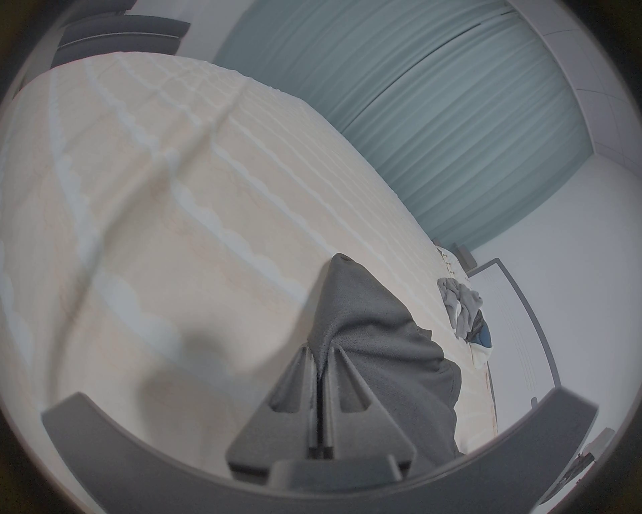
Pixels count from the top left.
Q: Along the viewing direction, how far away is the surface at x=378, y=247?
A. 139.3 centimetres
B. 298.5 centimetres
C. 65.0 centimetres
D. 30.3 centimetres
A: D
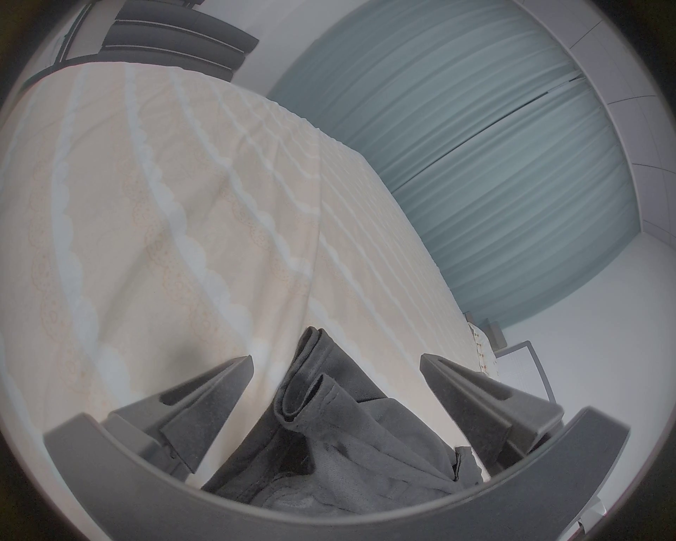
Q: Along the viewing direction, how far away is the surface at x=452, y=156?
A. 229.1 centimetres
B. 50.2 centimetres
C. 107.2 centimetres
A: C
